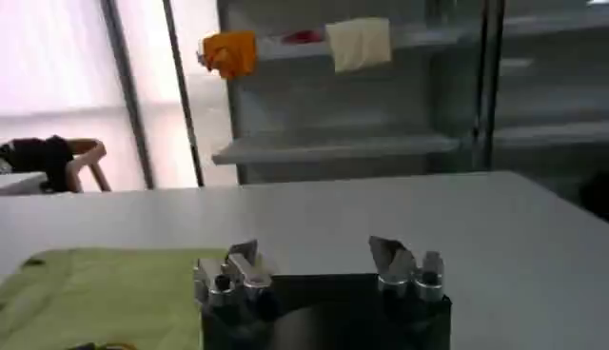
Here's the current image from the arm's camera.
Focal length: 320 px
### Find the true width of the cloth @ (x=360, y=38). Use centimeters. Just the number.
19.7

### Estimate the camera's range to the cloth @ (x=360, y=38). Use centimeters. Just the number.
104.5

